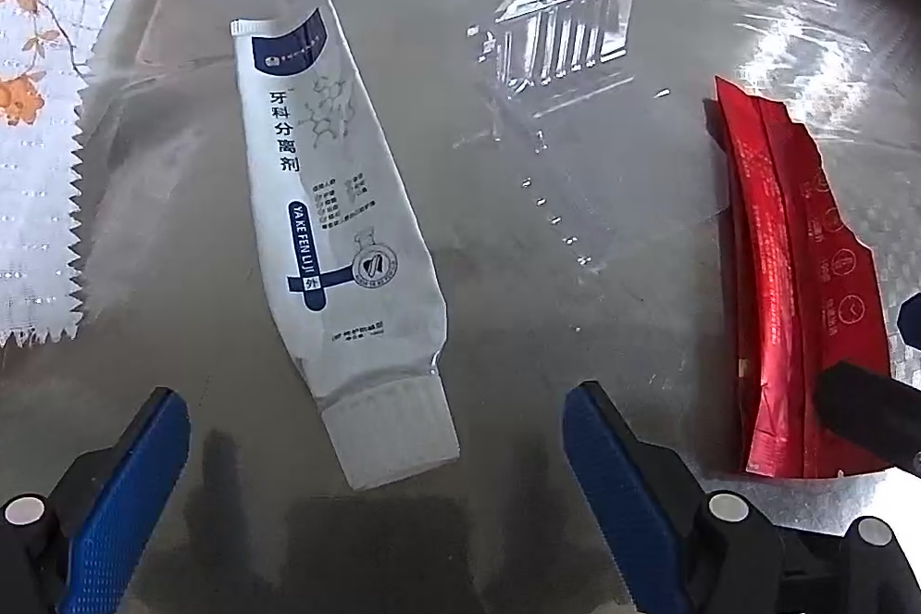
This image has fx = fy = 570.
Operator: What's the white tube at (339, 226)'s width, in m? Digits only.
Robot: 0.040
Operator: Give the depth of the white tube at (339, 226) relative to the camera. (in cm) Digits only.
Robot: 14.6
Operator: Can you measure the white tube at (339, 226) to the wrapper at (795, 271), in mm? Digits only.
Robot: 138
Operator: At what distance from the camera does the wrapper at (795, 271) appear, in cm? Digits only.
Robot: 13.9
